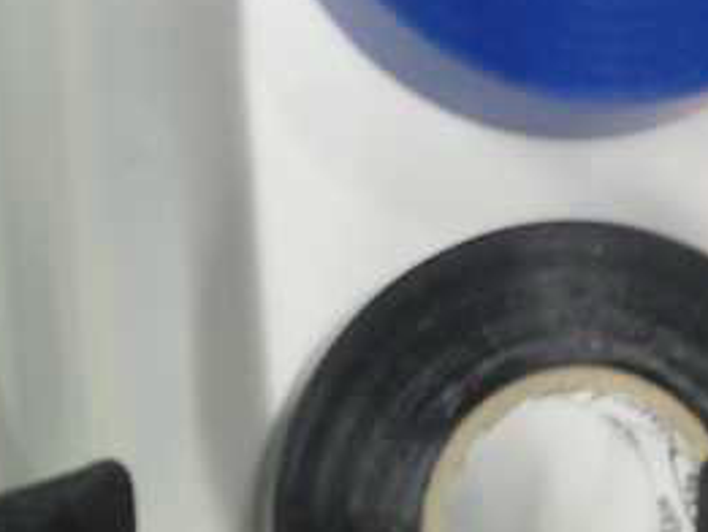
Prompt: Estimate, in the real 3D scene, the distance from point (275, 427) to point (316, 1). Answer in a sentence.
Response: Between point (275, 427) and point (316, 1), the distance is 0.052 m.

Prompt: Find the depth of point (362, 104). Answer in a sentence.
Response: Point (362, 104) lies at roughly 0.217 m from the camera.

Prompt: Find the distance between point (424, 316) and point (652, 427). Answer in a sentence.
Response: Point (424, 316) and point (652, 427) sit about 0.037 m from each other.

